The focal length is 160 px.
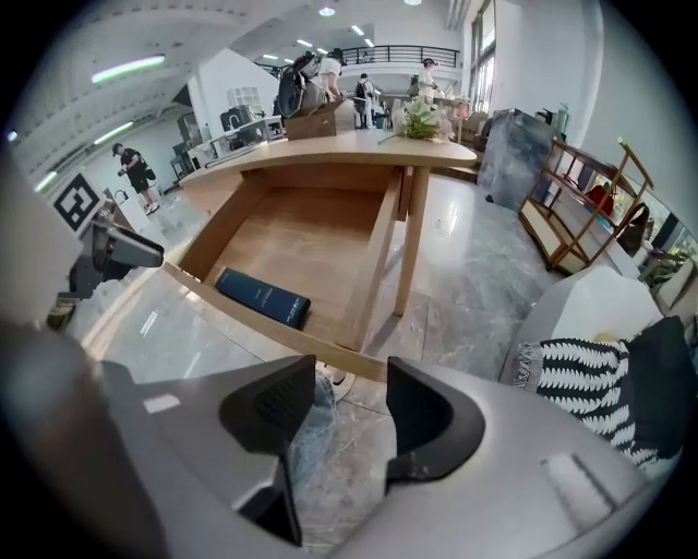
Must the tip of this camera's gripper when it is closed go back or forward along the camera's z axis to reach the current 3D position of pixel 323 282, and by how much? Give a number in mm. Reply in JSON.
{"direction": "forward", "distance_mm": 127}

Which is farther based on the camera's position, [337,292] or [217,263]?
[217,263]

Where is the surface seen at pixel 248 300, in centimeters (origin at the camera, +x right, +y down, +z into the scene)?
(-14.7, 3.4, 21.0)

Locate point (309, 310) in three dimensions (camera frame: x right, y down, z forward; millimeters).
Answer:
(-57, 46, 216)

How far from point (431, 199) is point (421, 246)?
600 millimetres

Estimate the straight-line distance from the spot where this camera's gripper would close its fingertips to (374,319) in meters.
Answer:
0.421

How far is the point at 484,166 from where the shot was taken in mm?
1118

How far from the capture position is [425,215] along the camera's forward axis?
0.910 meters

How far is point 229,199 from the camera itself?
281 millimetres

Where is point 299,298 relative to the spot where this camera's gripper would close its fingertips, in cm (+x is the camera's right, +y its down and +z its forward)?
(-6.0, -2.5, 9.8)

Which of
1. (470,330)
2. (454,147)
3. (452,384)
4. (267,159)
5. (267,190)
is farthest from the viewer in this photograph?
(470,330)

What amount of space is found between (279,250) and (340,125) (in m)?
0.448

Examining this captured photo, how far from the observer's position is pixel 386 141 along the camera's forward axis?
27.6cm

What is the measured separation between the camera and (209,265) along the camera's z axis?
0.893 ft

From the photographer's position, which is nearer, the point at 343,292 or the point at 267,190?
the point at 343,292

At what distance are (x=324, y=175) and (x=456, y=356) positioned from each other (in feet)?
1.951

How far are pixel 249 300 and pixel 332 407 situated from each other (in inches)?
11.22

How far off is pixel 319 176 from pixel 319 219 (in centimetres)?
11.5

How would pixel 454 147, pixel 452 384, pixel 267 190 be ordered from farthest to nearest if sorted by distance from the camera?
1. pixel 267 190
2. pixel 454 147
3. pixel 452 384

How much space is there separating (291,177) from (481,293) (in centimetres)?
74.3

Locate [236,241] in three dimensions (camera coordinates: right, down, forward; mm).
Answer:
(-242, -74, 300)

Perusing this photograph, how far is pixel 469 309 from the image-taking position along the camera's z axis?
1.654 ft

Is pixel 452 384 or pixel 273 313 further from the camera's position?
pixel 273 313

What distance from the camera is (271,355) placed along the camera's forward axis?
0.443 meters

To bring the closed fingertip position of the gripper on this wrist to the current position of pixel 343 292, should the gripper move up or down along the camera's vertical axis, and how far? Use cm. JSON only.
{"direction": "up", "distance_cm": 3.2}

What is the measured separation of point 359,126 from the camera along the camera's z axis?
3363 millimetres

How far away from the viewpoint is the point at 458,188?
1.235 m
